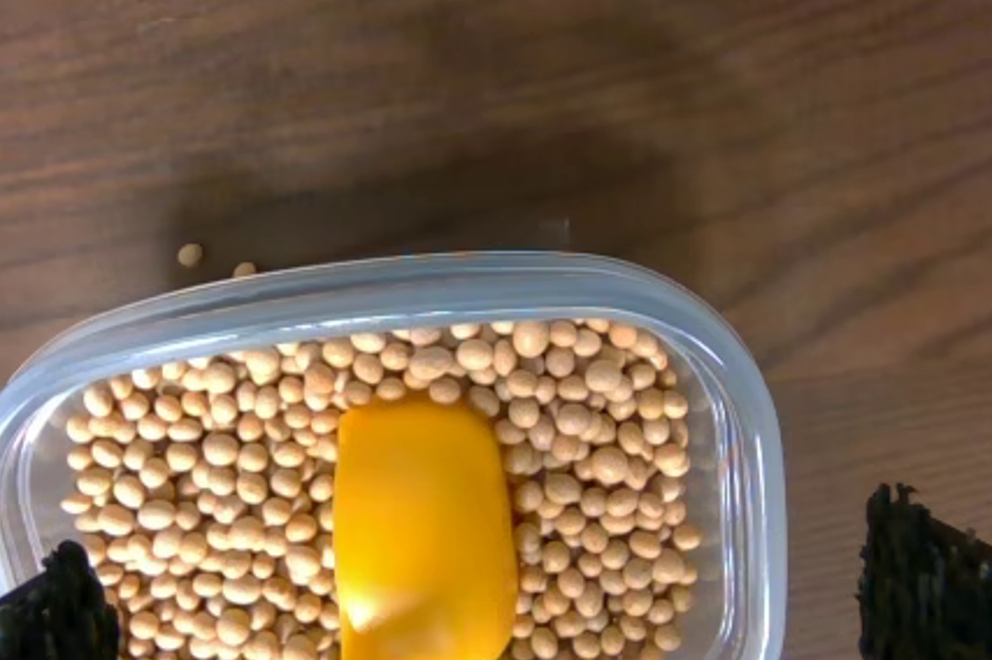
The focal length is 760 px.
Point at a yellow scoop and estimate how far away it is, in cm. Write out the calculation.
Pixel: (417, 517)
Edges: (335, 571), (517, 568)
Size in pixels = √((517 − 335)² + (571 − 568)²) = 182 px
Actual size ≈ 3.9 cm
Distance = focal length × actual size / size in pixels = 760 × 3.9 / 182 = 16.3 cm
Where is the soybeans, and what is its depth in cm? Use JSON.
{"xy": [187, 468], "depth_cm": 16.5}
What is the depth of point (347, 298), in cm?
14.3
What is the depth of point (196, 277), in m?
0.21
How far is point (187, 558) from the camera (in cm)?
16.7
